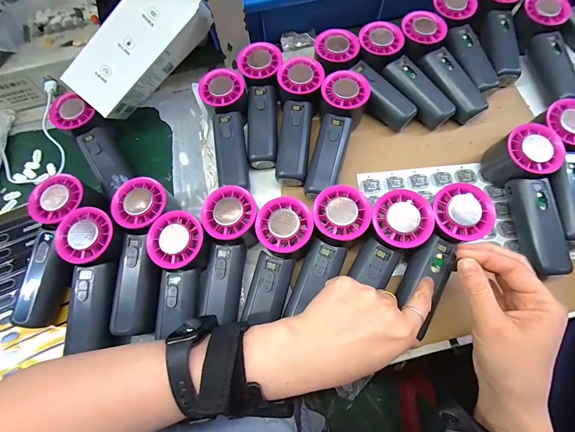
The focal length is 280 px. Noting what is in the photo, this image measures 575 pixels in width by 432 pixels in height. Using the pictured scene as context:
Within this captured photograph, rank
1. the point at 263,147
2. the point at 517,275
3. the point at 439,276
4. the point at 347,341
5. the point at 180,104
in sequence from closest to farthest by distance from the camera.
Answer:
the point at 347,341 → the point at 517,275 → the point at 439,276 → the point at 263,147 → the point at 180,104

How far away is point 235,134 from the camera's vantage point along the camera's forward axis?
0.343 meters

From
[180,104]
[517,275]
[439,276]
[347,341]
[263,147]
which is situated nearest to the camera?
[347,341]

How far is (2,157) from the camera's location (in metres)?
0.375

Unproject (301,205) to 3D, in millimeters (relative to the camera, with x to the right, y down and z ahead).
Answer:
(15, -10, 287)

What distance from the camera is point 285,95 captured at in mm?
355

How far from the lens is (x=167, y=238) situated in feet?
0.918

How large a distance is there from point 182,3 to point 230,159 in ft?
0.618

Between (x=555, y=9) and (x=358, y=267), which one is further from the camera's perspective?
(x=555, y=9)

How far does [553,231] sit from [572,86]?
0.705 feet

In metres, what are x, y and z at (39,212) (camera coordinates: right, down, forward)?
(-0.261, -0.004, 0.298)

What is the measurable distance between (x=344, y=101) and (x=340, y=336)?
261 millimetres

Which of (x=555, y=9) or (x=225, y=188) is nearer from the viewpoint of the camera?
(x=225, y=188)

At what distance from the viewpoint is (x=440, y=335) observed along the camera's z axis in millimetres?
290

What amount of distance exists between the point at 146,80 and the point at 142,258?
23.1cm

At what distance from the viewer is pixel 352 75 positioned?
346 mm

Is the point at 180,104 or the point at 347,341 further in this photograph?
the point at 180,104

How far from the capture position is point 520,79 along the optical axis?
393 millimetres

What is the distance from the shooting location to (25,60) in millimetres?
384

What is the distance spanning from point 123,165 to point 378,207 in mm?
310

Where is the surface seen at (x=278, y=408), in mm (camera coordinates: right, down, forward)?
(-7, 149, 219)

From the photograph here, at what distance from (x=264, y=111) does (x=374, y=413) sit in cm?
91.9

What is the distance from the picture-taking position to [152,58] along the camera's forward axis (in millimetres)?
336
